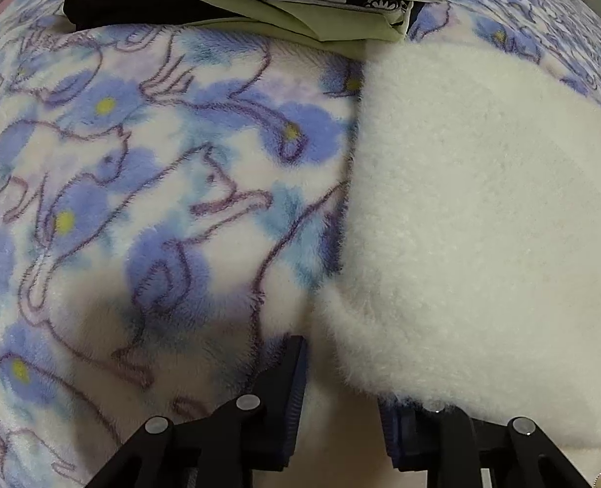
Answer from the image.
Please tell me the depth of the point at (180, 262) as seen from the camera. In mm, please. A rough figure will do. Reply in plain English.
Answer: Approximately 122 millimetres.
Measure the straight-line distance from the point at (281, 291) to the point at (256, 345). In mm, please. A rough figure will do. Reply in plain English.
Answer: I get 25 millimetres.
Where along the depth axis is the point at (466, 109), counting from the camera? In mm, please. A rough figure will do. Reply in plain English.
Answer: Somewhere near 144 millimetres.
